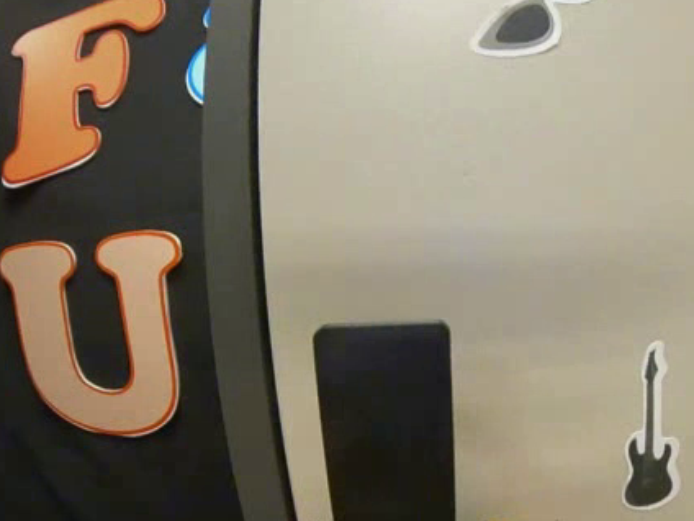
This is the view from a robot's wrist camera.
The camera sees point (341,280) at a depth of 6.1 in.
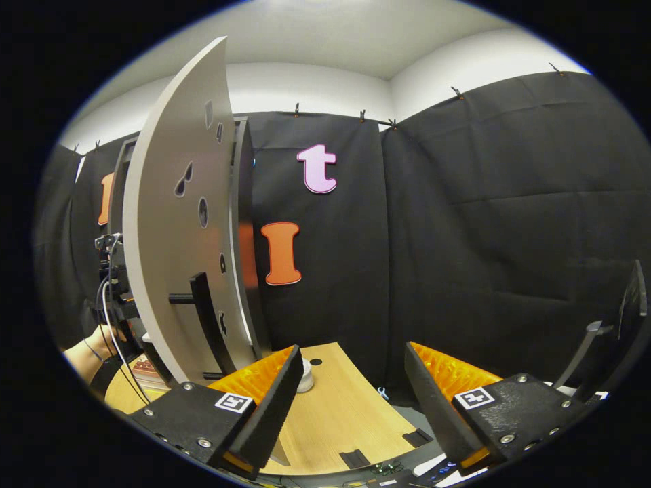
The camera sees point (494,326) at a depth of 21.1 in.
